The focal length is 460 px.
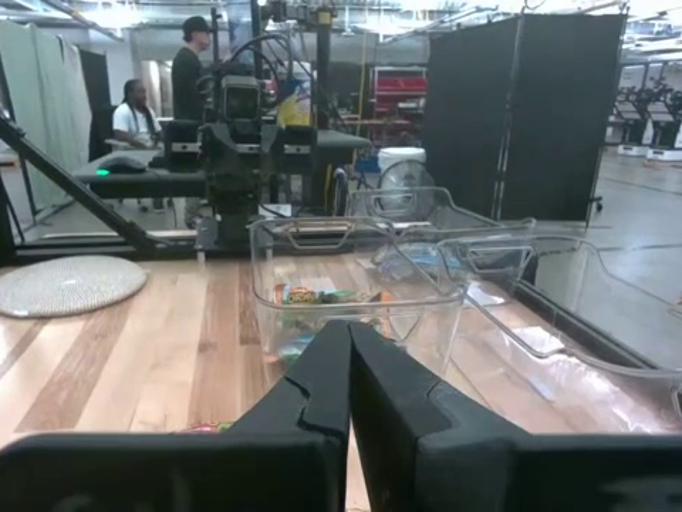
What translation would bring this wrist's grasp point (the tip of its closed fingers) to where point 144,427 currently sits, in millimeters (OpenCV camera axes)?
(-157, 116, 241)

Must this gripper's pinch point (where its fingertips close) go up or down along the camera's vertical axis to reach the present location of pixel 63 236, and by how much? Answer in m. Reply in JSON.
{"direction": "up", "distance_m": 0.053}

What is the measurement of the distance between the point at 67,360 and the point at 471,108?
3.838 m

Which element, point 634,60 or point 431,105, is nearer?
point 431,105

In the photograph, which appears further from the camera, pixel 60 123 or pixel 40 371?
pixel 60 123

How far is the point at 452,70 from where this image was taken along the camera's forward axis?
12.702 ft

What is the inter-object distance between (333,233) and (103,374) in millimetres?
439

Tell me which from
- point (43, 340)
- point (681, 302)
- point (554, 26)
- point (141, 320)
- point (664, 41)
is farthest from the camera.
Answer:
point (664, 41)

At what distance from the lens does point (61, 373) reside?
411mm

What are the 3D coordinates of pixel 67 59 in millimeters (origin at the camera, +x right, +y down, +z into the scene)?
(-2580, -1861, 4139)

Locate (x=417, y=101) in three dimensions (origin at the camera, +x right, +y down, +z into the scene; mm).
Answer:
(707, -1453, 4431)

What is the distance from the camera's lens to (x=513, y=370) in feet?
1.502

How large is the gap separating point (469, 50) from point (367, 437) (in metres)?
4.118

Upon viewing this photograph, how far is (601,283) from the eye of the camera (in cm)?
298.4

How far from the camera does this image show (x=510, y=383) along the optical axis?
437 mm

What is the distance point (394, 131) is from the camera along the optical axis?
4561 mm

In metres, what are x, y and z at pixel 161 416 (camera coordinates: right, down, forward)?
(-0.148, 0.131, 0.367)

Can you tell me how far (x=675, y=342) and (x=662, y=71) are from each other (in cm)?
351.4

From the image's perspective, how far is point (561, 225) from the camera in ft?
12.859

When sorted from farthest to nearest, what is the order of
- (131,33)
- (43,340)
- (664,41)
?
1. (664,41)
2. (131,33)
3. (43,340)

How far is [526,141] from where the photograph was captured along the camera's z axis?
145.75 inches

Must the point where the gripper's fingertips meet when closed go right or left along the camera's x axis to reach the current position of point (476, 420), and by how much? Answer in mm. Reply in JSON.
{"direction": "right", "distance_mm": 17}

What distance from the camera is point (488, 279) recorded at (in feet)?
2.218

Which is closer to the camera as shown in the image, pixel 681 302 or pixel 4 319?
pixel 4 319

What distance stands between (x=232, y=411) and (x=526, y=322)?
1.188ft

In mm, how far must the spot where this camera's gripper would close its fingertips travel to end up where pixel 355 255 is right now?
652

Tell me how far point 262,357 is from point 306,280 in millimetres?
211
